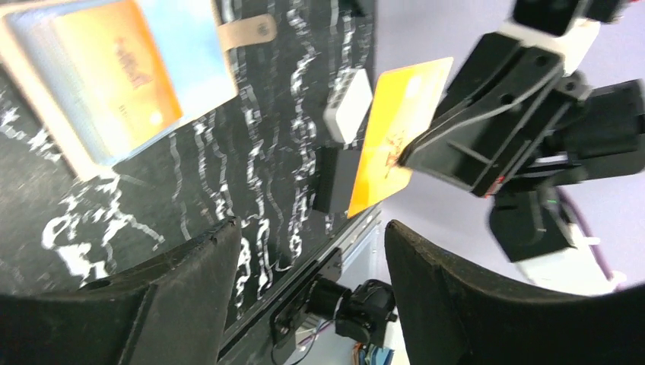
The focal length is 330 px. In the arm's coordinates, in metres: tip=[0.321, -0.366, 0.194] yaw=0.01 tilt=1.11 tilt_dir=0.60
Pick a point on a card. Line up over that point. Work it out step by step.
Card: pixel (411, 85)
Where the gripper would land: (107, 167)
Offset right in the picture ≈ 0.051 m
Offset up in the picture ≈ 0.059 m
Picture right, in the arm's axes = (cos(yaw), sin(yaw)) = (cos(0.01), sin(0.01)) = (1.000, 0.010)
Picture up, in the arm's axes = (-sin(yaw), cos(yaw)) = (-0.010, 1.000)
Move = offset right × picture right + offset up × picture up = 0.051 × (1.000, 0.010) + 0.059 × (-0.010, 1.000) = (0.050, 0.060) m
Goal = tip + move = (0.321, -0.366) + (0.050, 0.060) = (0.371, -0.306) m
Distance to move = √(0.050² + 0.060²) = 0.078 m
Lined up to begin with (within 0.02 m)? 0.078 ≥ 0.02, so no
